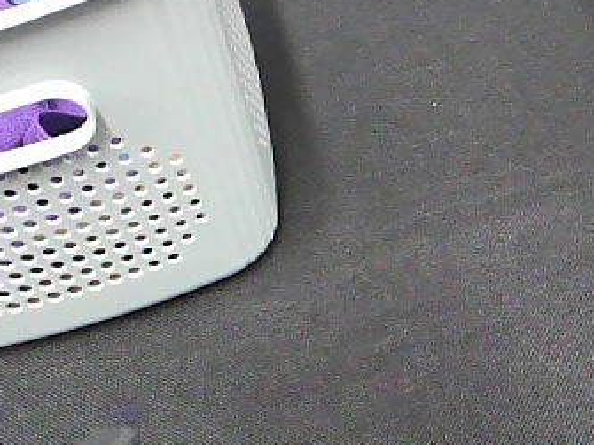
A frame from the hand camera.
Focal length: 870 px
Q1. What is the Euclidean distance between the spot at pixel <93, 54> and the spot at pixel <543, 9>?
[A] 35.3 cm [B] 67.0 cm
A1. A

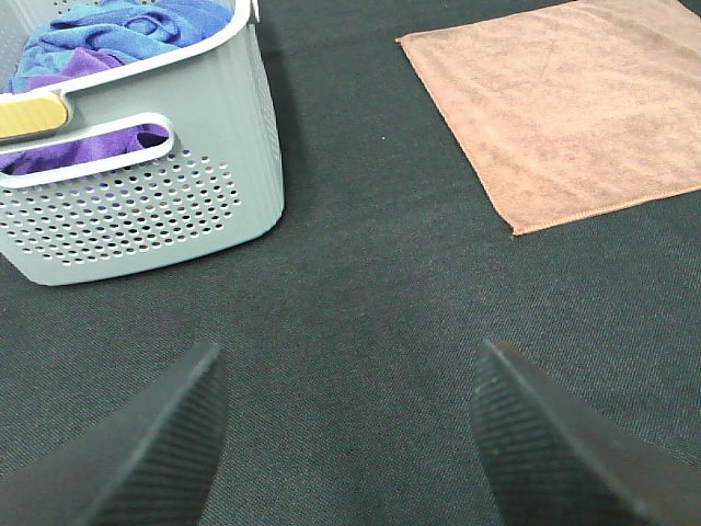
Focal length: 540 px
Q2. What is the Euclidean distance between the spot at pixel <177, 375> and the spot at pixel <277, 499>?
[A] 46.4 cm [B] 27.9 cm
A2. B

